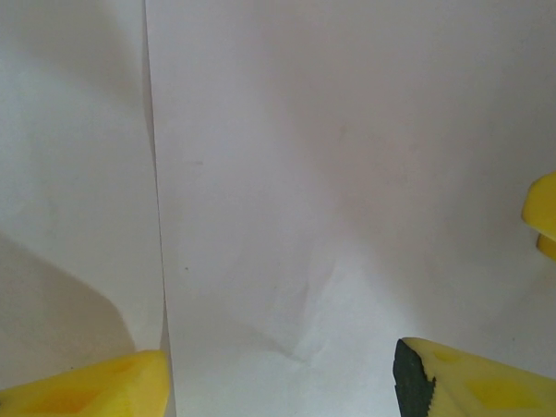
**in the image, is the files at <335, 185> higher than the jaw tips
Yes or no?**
yes

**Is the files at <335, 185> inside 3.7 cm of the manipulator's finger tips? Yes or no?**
no

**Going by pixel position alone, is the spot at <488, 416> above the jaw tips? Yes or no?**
no

